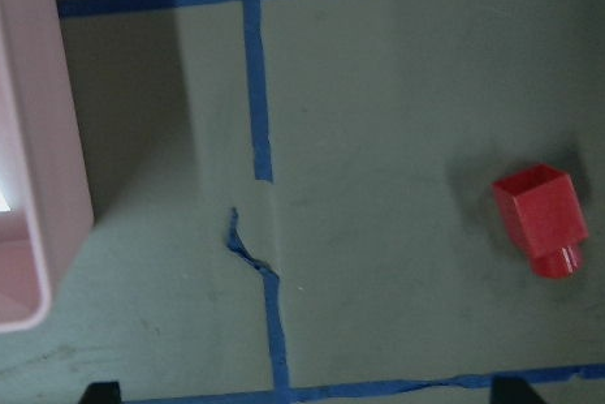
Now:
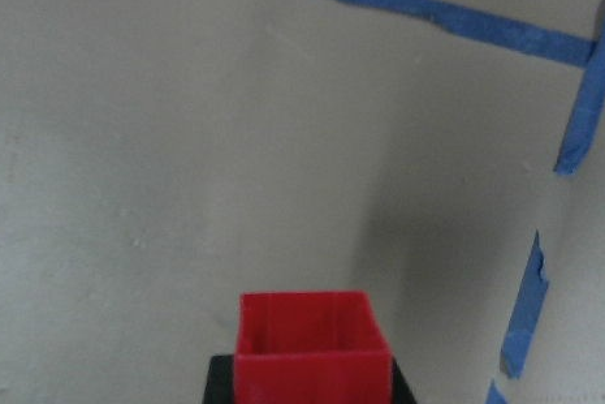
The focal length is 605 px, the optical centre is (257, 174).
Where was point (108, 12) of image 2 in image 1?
[379, 31]
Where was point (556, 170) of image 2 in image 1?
out of view
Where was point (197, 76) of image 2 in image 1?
[443, 51]
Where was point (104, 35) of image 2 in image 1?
[381, 46]
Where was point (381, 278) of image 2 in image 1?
[592, 136]
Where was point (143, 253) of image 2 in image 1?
[439, 170]
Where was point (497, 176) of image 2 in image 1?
out of view
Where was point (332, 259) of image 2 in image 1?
[558, 135]
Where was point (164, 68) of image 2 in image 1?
[422, 53]
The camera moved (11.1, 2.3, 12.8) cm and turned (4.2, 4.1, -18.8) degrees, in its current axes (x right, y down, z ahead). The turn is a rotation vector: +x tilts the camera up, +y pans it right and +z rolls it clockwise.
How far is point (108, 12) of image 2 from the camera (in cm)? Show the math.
In image 1: (379, 31)
Lens distortion: small
With the camera's turn undone = (379, 31) rotated by (-4.2, -4.1, 18.8) degrees = (365, 117)
Shift in x = 365 - 108 = 257 px
Pixels from centre = 365 - 257 = 108 px
Depth = (focal length · move right - pixels from centre · move ahead) / shift = (605 · 11.1 - 108 · 12.8) / 257 = (6715.5 - 1382.4) / 257 = 5333.1 / 257 = 20.8 cm
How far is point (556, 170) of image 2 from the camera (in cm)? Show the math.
In image 1: out of view, so can't triangulate
Estimated depth ≈ 21.6 cm
